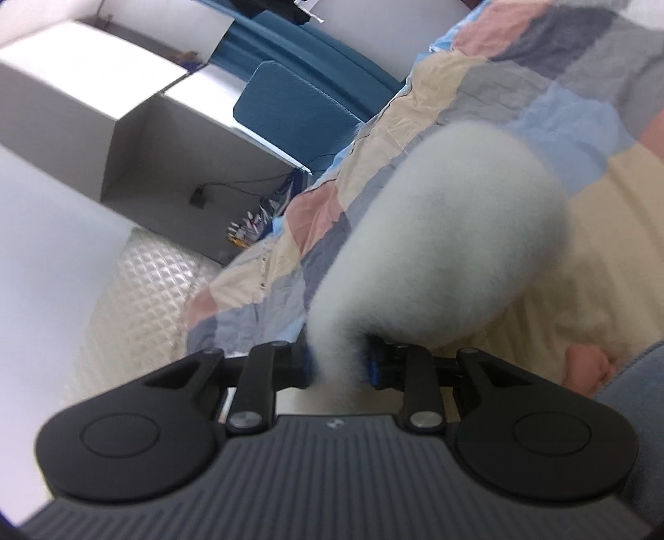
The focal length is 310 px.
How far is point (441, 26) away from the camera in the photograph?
1587 mm

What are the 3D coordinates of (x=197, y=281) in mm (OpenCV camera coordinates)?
(-589, 95, 1191)

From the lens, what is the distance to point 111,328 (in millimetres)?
865

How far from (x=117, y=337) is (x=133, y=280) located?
0.803ft

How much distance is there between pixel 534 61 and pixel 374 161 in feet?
1.198

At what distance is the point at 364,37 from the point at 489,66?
1759 mm

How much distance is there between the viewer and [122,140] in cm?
101.4

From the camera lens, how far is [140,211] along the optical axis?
122.3 centimetres

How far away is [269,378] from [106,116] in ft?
4.177

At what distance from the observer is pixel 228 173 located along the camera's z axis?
1442 millimetres

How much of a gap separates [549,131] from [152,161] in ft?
5.440

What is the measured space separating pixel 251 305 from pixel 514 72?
2.643ft

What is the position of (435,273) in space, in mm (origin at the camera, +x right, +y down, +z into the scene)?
(32, 5, 97)

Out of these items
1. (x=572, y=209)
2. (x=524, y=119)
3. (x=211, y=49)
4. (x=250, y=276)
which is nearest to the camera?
(x=572, y=209)

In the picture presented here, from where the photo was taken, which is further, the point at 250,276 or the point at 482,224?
the point at 250,276

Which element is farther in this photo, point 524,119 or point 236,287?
point 236,287

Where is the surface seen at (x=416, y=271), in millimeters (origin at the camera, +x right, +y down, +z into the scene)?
(26, 4, 98)

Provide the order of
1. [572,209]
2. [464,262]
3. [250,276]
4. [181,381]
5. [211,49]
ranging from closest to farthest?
[181,381], [464,262], [572,209], [250,276], [211,49]

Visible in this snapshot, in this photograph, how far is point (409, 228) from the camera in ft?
0.323

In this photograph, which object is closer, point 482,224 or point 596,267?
point 482,224

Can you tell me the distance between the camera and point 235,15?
140.1 centimetres

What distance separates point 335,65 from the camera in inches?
66.71

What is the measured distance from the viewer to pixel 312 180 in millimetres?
1367
